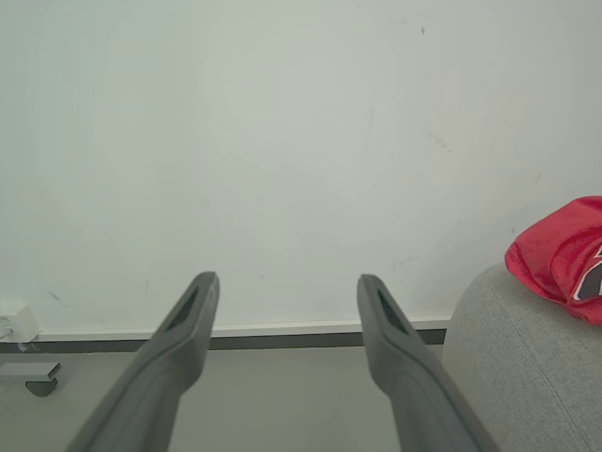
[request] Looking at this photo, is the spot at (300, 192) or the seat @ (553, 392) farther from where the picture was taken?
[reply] spot at (300, 192)
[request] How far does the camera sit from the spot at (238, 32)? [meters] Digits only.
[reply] 0.566
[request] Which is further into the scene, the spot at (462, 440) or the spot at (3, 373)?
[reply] spot at (3, 373)
